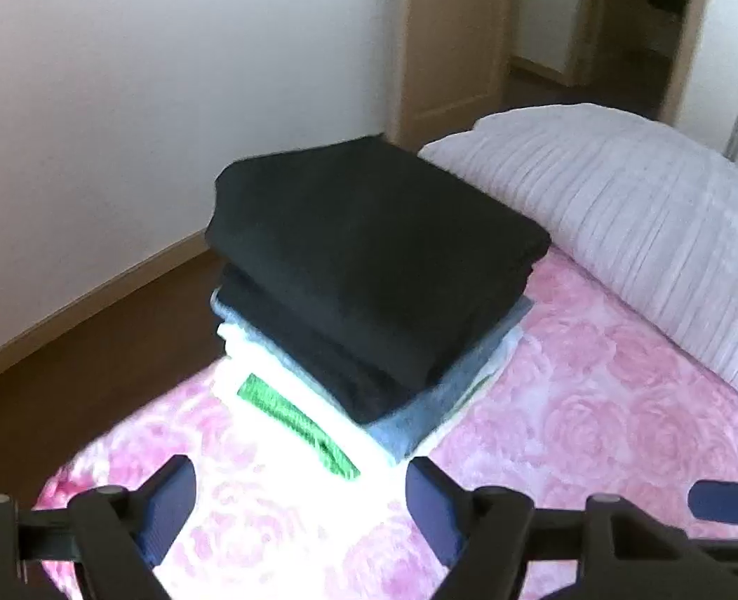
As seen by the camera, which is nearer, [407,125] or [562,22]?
[407,125]

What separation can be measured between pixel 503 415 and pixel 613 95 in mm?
3284

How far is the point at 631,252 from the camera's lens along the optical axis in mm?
759

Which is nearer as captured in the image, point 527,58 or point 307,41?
point 307,41

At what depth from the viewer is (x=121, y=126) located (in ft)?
3.94

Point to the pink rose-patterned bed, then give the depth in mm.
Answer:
[592,411], 662 mm

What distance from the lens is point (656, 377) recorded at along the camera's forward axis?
0.71 m

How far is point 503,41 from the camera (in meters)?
2.16

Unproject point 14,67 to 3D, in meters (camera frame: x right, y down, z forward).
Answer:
(-0.765, -0.547, 0.886)

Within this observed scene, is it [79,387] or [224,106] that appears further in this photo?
[224,106]

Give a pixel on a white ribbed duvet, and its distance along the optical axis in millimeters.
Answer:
(662, 227), 759 millimeters

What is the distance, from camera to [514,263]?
1.454ft

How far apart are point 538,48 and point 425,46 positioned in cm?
179.2

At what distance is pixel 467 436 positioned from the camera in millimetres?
613

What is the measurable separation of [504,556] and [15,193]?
1.34m

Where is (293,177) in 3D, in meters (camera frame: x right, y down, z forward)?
(-0.072, -0.121, 0.499)

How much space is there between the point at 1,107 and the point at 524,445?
122.9 cm

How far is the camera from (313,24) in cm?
150.8

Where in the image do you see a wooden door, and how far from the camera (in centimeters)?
[452,10], 179.1 centimeters

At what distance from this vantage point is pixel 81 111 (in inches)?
42.75
